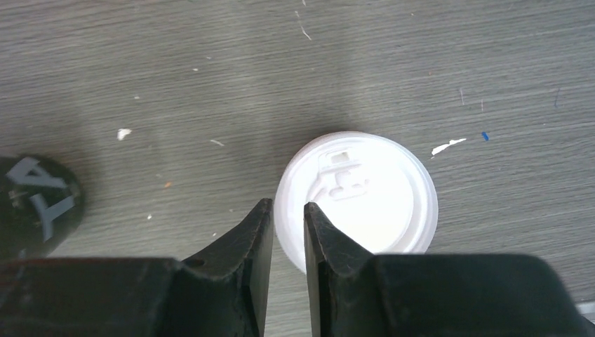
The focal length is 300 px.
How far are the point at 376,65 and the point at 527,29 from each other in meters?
0.107

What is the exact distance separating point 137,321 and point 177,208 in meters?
0.208

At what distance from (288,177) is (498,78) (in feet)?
0.552

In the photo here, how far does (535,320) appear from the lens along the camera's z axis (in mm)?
30

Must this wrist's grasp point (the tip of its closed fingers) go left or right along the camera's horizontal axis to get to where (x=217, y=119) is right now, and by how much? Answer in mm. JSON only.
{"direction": "left", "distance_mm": 50}

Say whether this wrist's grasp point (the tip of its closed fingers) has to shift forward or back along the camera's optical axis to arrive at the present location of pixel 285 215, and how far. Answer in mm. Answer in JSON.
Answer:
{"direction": "forward", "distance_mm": 33}

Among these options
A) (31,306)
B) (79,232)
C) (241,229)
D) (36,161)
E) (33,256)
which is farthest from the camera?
(79,232)

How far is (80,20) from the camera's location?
0.635ft

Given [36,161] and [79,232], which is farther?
[79,232]

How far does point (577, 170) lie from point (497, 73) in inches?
4.06

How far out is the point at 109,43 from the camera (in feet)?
0.648

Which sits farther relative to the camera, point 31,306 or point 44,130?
point 44,130

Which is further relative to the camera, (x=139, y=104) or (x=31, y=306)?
(x=139, y=104)

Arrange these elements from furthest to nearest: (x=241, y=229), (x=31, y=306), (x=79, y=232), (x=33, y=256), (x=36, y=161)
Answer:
(x=79, y=232) → (x=36, y=161) → (x=33, y=256) → (x=241, y=229) → (x=31, y=306)

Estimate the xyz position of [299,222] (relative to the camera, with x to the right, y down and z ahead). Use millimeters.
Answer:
(3, 30, 185)

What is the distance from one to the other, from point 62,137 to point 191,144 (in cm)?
9.0

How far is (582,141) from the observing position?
22.7 centimetres

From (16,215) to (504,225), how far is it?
12.57 inches

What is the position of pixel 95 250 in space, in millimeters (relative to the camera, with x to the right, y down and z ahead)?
(-152, 60, 230)

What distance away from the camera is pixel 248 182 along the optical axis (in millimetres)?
223

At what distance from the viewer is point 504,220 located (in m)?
0.239

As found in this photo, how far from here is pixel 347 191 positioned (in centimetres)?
18.4

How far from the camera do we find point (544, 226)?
24.2 centimetres

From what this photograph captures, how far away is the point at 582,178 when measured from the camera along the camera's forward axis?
23.3cm

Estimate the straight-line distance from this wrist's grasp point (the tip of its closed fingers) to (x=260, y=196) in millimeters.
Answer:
79

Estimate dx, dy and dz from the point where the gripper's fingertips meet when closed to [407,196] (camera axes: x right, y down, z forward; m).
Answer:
(0.071, -0.003, 0.033)

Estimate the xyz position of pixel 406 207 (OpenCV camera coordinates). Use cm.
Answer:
(6.9, 2.1, 18.5)
